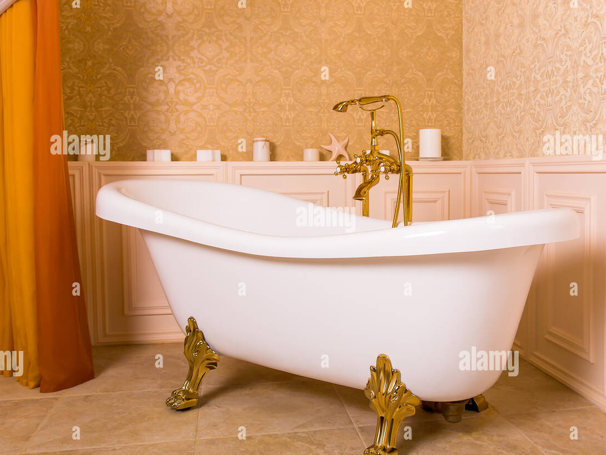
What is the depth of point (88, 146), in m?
2.594
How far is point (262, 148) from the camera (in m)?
2.697
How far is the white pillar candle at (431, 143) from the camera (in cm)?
276.8
